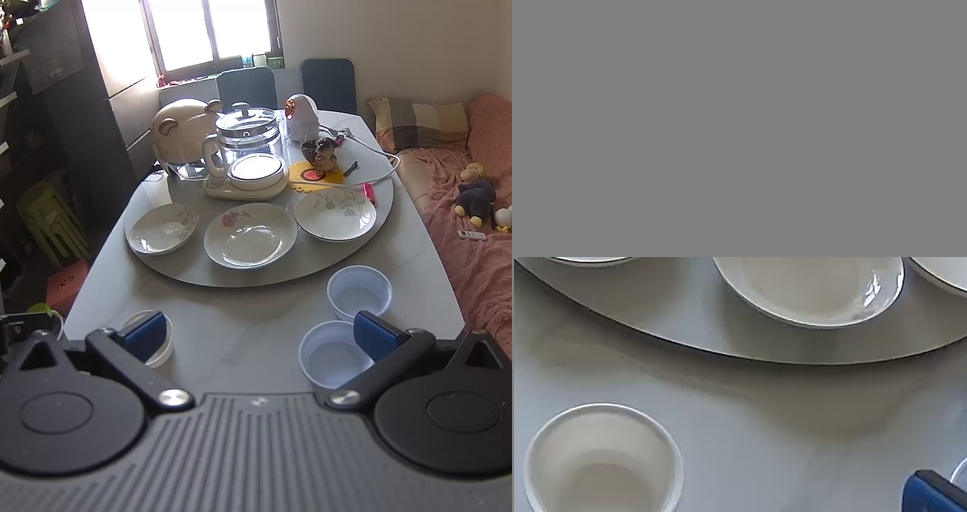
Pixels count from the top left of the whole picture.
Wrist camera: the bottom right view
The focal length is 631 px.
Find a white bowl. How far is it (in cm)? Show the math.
Position in the image: (604, 476)
Opposite edges: (523, 476), (683, 476)
Span in pixels = 683 − 523 = 160 px
Physical span ≈ 12.3 cm
Distance = focal length × physical span / span in pixels = 631 × 12.3 / 160 = 48.5 cm
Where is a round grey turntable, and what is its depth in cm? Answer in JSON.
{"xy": [620, 324], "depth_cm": 60.2}
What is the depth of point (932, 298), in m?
0.65
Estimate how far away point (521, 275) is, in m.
0.63
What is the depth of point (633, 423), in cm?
50.7
